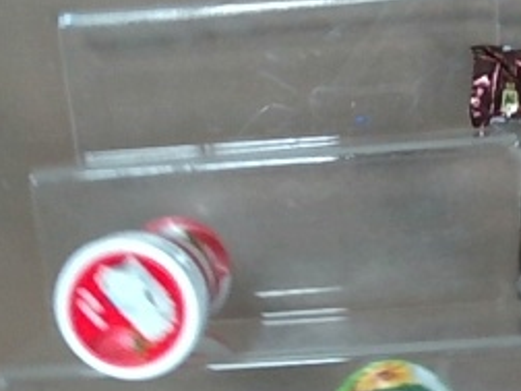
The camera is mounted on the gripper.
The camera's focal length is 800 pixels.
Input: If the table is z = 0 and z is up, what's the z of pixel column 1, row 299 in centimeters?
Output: 0.0 centimetres
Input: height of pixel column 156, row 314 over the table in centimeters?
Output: 17.1 centimetres
